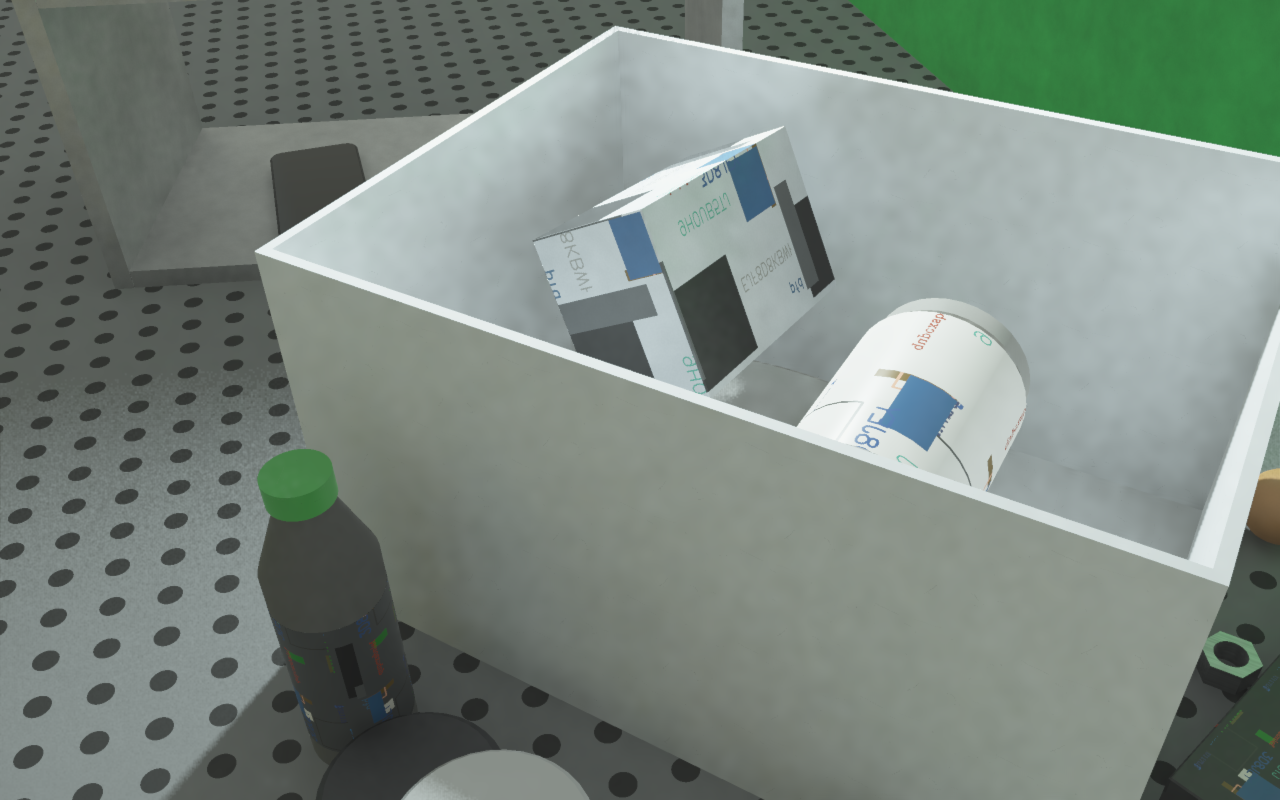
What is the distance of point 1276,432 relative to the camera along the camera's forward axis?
2.416ft

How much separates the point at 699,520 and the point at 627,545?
1.80 inches

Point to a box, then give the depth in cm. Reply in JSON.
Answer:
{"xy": [692, 265], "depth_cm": 55.2}

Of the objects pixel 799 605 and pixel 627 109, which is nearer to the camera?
pixel 799 605

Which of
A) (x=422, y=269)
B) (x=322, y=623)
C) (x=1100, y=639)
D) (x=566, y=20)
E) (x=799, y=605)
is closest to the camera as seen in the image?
(x=1100, y=639)

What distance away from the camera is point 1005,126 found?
2.014 ft

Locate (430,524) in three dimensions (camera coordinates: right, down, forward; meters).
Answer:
(-0.101, 0.060, 0.562)

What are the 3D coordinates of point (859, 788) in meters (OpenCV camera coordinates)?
(0.093, 0.165, 0.498)

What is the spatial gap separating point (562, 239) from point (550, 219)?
0.157 metres

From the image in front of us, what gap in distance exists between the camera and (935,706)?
0.444 m

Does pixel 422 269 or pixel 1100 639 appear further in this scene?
pixel 422 269

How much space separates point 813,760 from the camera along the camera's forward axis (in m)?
0.505

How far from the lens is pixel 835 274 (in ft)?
2.370

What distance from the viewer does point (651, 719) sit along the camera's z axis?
55.5cm

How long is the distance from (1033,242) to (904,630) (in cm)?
29.7

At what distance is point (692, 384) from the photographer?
55.1 cm

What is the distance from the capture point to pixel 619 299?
0.551 metres

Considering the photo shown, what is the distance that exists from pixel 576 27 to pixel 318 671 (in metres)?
0.963
